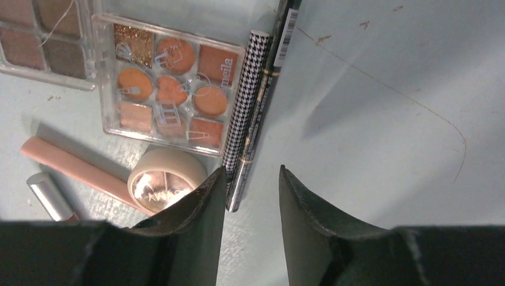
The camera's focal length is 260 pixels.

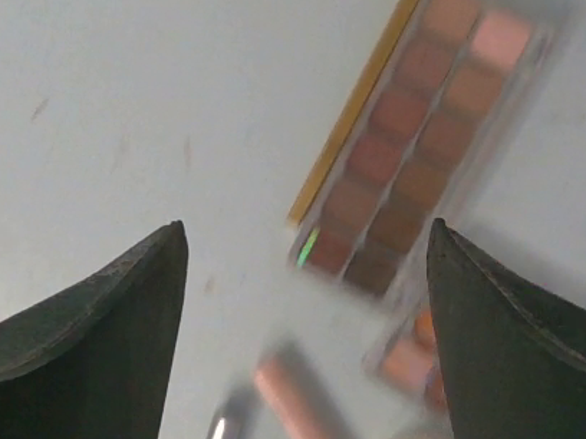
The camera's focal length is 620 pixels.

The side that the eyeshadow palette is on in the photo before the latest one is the left.
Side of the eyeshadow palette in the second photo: right.
